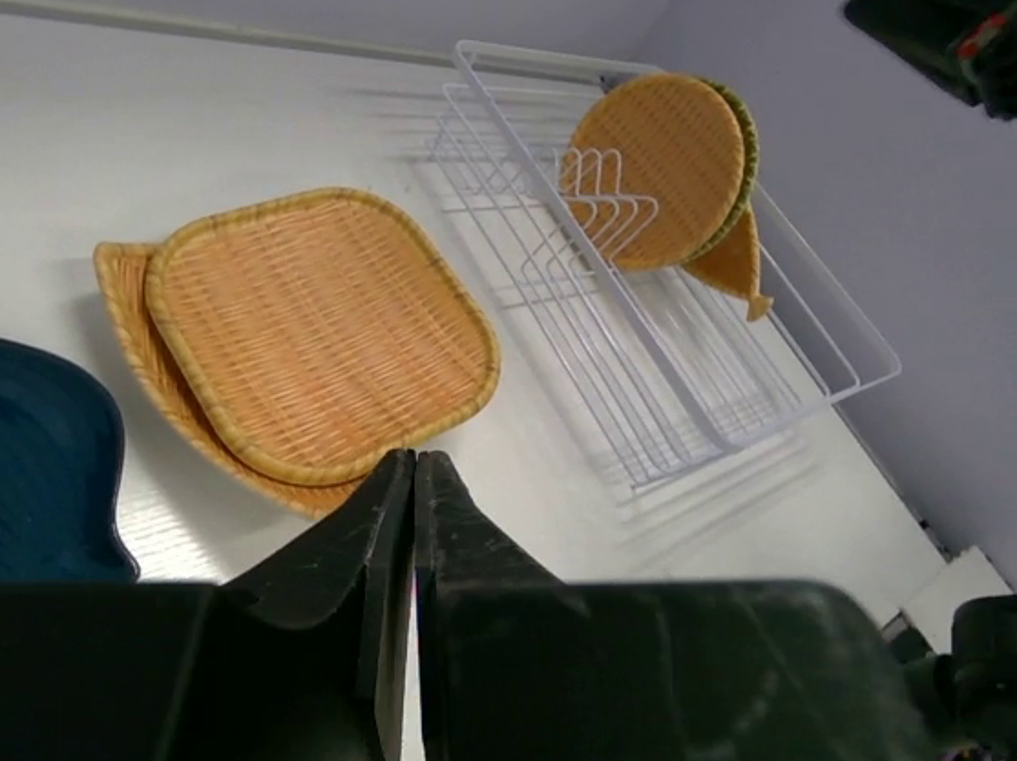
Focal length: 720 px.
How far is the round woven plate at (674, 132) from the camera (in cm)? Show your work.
Real size ~ 16.7 cm
Opposite edges: (636, 79), (695, 252)
Size in the image = sqrt((695 - 636)**2 + (252 - 79)**2) = 183 px
Distance from the camera = focal length * real size / size in the image = 720 * 16.7 / 183 = 65.7 cm
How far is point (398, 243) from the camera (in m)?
0.51
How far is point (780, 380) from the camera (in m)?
0.76
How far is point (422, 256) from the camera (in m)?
0.51
